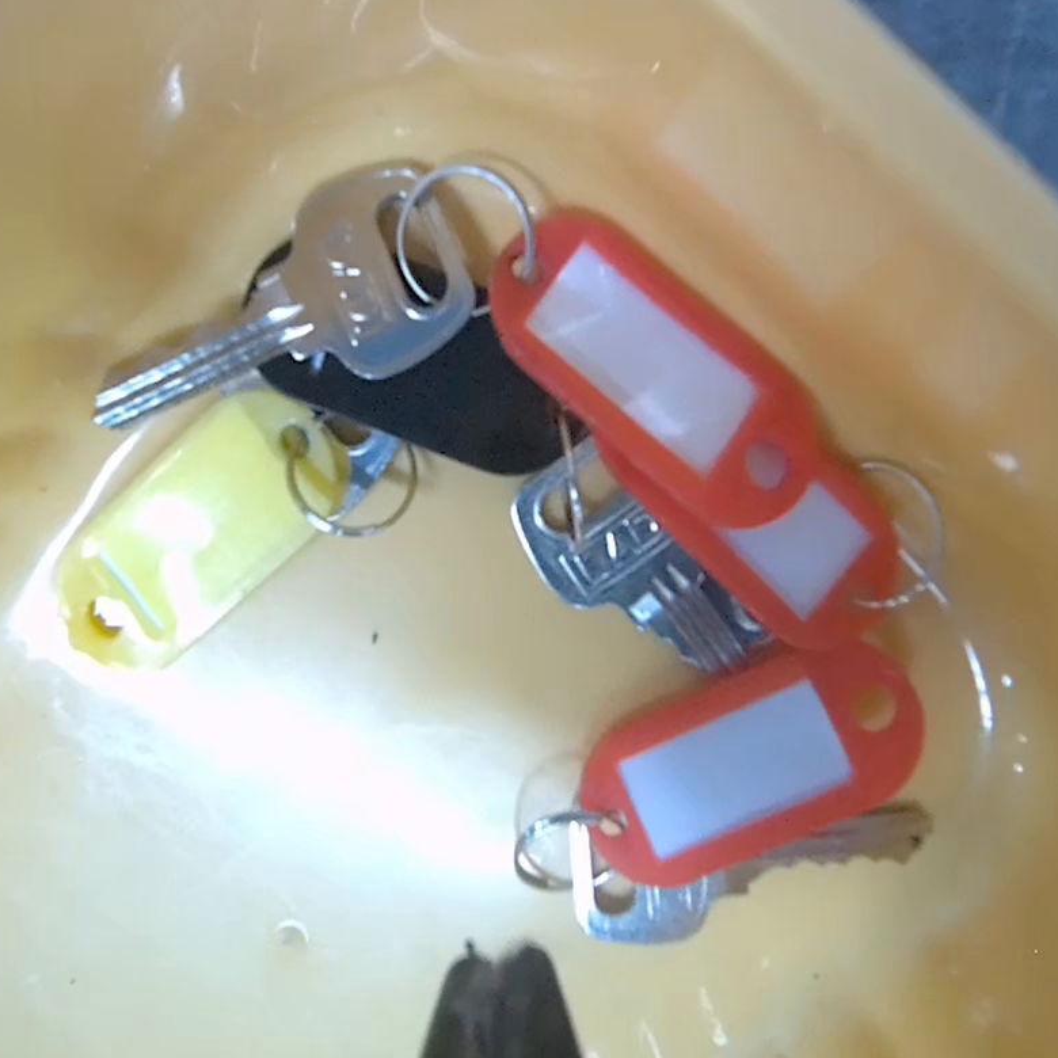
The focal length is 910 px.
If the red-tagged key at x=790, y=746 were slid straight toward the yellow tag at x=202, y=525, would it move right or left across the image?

left

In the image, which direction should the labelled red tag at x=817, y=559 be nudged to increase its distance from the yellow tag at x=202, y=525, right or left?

right

